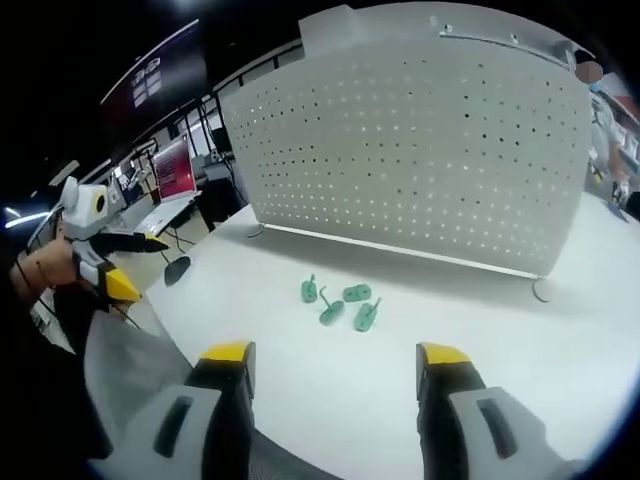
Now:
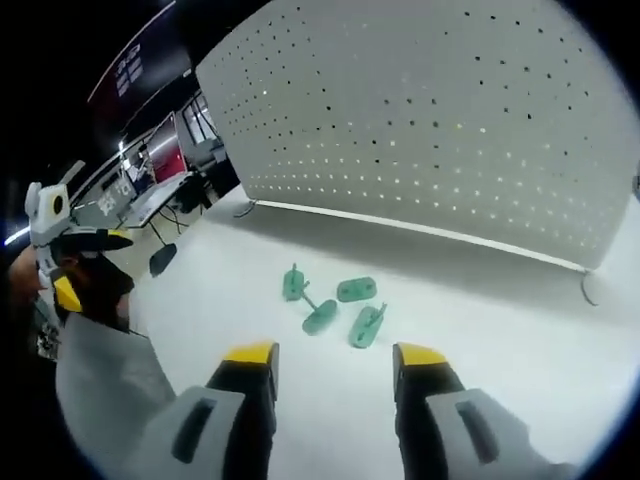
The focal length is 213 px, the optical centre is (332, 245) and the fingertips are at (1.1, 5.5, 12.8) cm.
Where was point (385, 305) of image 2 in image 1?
[378, 301]
